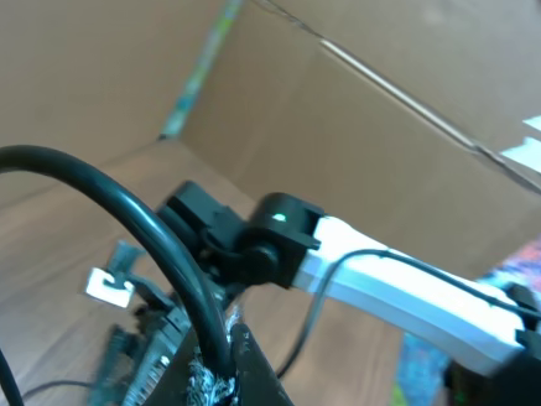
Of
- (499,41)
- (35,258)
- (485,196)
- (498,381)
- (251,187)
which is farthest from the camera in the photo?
(251,187)

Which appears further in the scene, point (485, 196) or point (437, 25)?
point (485, 196)

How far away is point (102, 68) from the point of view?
2.268 ft

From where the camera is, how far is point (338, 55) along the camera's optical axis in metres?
0.90

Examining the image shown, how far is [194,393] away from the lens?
0.06m

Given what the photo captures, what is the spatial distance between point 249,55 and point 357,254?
739mm

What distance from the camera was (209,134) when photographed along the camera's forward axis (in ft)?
3.67

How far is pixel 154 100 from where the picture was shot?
93.2cm

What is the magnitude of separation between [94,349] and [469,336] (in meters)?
0.52

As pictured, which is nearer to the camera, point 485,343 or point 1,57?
point 485,343

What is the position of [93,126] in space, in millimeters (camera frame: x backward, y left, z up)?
(-784, 361, 155)

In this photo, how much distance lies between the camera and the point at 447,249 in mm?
975

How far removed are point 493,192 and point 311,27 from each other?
52.1 centimetres

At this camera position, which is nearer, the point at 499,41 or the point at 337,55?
the point at 499,41

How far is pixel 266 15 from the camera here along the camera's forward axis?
0.93 metres

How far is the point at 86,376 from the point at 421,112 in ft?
2.63

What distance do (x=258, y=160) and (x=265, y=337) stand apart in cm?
47.4

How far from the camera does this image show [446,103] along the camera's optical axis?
0.85 metres

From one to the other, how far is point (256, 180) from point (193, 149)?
213 millimetres

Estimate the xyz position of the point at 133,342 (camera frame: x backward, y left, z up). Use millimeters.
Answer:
(-399, 141, -143)

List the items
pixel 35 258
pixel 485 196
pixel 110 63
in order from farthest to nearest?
pixel 485 196 > pixel 110 63 > pixel 35 258

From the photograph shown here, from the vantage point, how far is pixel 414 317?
368 millimetres

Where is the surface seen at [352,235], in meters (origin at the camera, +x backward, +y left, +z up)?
(-0.404, -0.078, -0.032)
